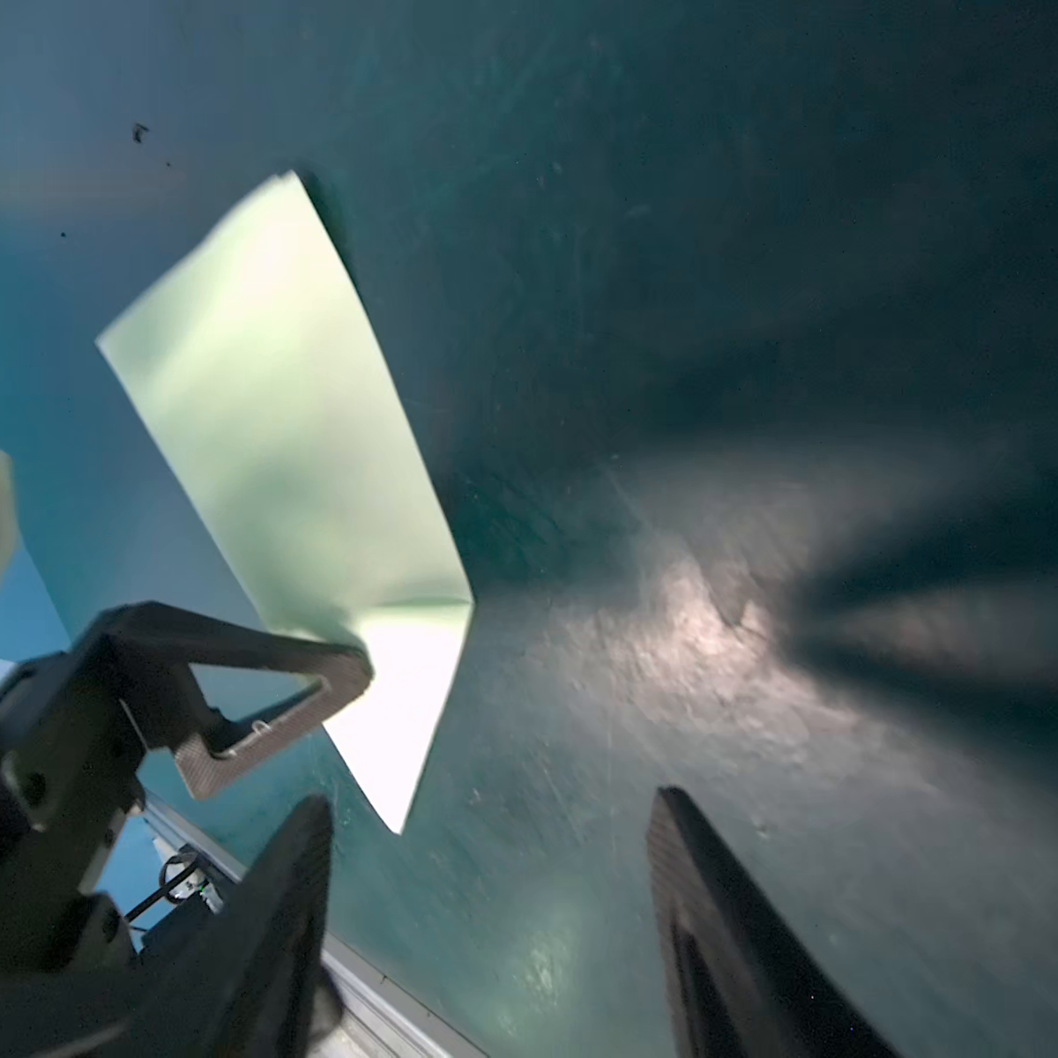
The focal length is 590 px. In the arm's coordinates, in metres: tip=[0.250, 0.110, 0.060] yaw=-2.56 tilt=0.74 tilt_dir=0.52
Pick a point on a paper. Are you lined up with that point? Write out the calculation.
Paper: pixel (282, 413)
Where the gripper would land if lowered straight down: (619, 668)
Error right in the picture ≈ -0.110 m
Error up in the picture ≈ 0.033 m
Picture right, in the arm's axes = (cos(yaw), sin(yaw)) = (cos(-2.56), sin(-2.56)) = (-0.836, -0.549)
Picture up, in the arm's axes = (-sin(yaw), cos(yaw)) = (0.549, -0.836)
Move = error right × picture right + error up × picture up = -0.110 × (-0.836, -0.549) + 0.033 × (0.549, -0.836) = (0.110, 0.033) m
Target = tip + move = (0.250, 0.110) + (0.110, 0.033) = (0.360, 0.143) m
Length of the move = √(0.110² + 0.033²) = 0.115 m
Lined up (within 0.02 m)? 0.115 ≥ 0.02, so no
